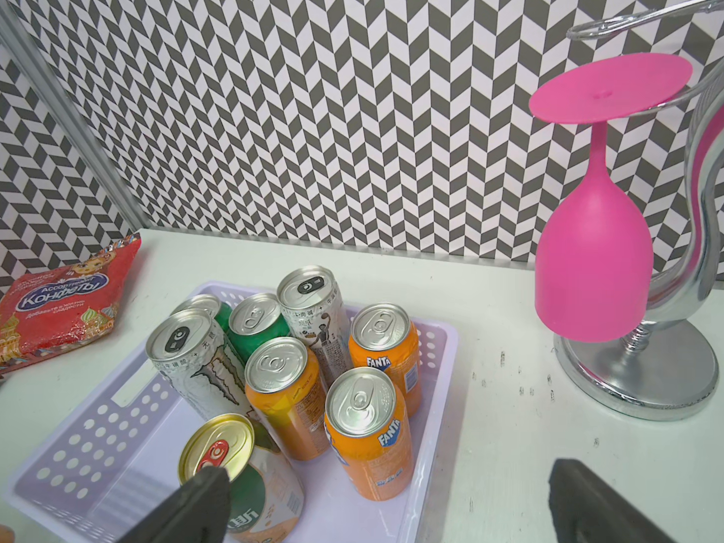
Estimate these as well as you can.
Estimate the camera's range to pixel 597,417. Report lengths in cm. 32.6 cm
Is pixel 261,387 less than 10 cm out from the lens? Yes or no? No
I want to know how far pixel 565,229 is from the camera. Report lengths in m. 0.238 m
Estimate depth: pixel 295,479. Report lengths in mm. 291 mm
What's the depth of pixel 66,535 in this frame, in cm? 25.4 cm
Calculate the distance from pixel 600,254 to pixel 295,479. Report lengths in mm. 296 mm
